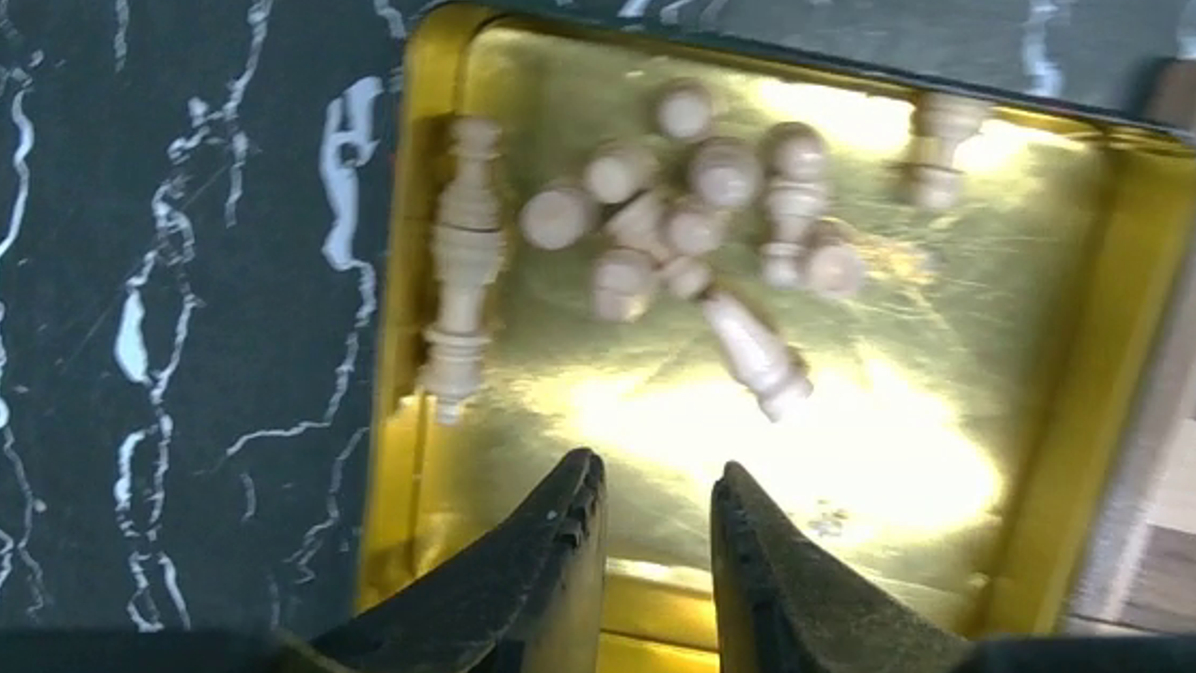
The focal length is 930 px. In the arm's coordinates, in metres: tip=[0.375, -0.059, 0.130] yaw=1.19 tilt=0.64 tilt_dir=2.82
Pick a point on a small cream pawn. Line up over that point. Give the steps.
Small cream pawn: pixel (763, 364)
Where the gripper would land: (677, 339)
Offset right in the image ≈ 0.023 m
Offset up in the image ≈ -0.003 m
Image right, in the arm's axes = (cos(yaw), sin(yaw)) = (cos(1.19), sin(1.19)) = (0.372, 0.928)
Image up, in the arm's axes = (-sin(yaw), cos(yaw)) = (-0.928, 0.372)
Move = offset right × image right + offset up × image up = 0.023 × (0.372, 0.928) + (-0.003) × (-0.928, 0.372) = (0.011, 0.020) m
Target = tip + move = (0.375, -0.059) + (0.011, 0.020) = (0.386, -0.039) m
Length of the move = √(0.011² + 0.020²) = 0.023 m
Already lined up (within 0.02 m)? 0.023 ≥ 0.02, so no
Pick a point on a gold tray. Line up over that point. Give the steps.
Gold tray: pixel (940, 464)
Where the gripper would land: (677, 339)
Offset right in the image ≈ 0.074 m
Offset up in the image ≈ -0.035 m
Image right, in the arm's axes = (cos(yaw), sin(yaw)) = (cos(1.19), sin(1.19)) = (0.372, 0.928)
Image up, in the arm's axes = (-sin(yaw), cos(yaw)) = (-0.928, 0.372)
Move = offset right × image right + offset up × image up = 0.074 × (0.372, 0.928) + (-0.035) × (-0.928, 0.372) = (0.060, 0.056) m
Target = tip + move = (0.375, -0.059) + (0.060, 0.056) = (0.435, -0.003) m
Length of the move = √(0.060² + 0.056²) = 0.082 m
Already lined up (within 0.02 m)? 0.082 ≥ 0.02, so no
